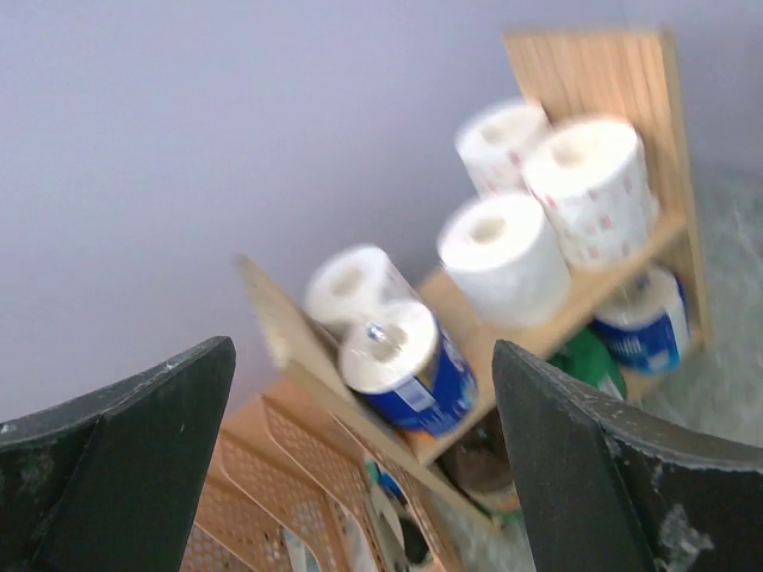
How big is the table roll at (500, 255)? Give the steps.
Real span ~ 15.1 cm
Opposite edges: (474, 199), (533, 324)
Span in pixels = sqrt((533 - 474)**2 + (324 - 199)**2) = 138 px
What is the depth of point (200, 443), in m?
0.125
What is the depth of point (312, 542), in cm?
69.6
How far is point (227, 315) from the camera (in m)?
0.691
